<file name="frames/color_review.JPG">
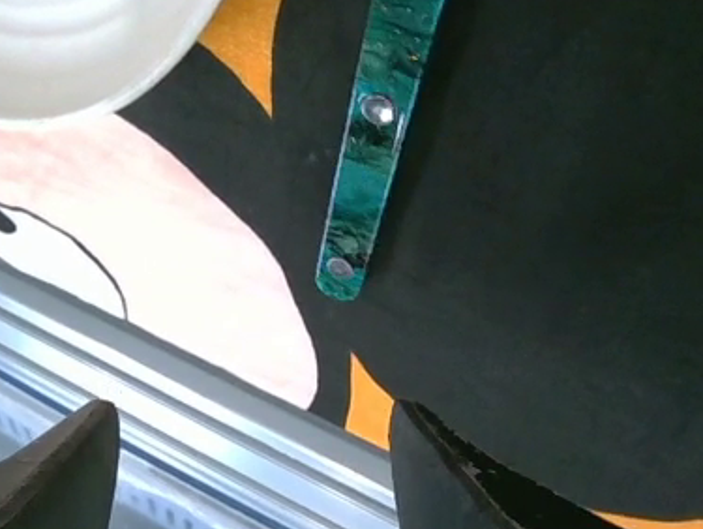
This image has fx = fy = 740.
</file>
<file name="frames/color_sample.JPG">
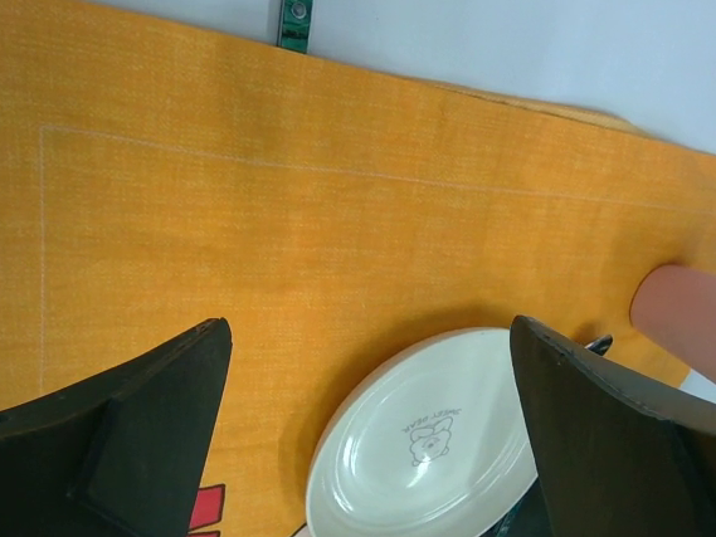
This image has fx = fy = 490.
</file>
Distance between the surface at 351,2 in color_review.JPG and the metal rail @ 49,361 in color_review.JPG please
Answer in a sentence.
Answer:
Measured point to point, the surface at 351,2 in color_review.JPG and the metal rail @ 49,361 in color_review.JPG are 22.5 cm apart.
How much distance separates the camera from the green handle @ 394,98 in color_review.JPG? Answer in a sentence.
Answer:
The distance between the lens and the green handle @ 394,98 in color_review.JPG is 13.9 cm.
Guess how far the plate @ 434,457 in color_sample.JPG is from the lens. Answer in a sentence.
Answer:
The distance from the camera to the plate @ 434,457 in color_sample.JPG comes out to 35.2 cm.
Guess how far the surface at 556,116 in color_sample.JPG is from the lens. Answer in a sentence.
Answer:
The camera sees the surface at 556,116 in color_sample.JPG at a depth of 28.2 cm.
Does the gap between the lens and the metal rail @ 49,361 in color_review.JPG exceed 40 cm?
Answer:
nope
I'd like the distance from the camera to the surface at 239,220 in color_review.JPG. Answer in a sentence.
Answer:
From the lens, the surface at 239,220 in color_review.JPG is about 18.8 cm away.
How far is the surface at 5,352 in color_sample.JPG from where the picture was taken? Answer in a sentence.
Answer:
The surface at 5,352 in color_sample.JPG is at a depth of 21.2 cm.
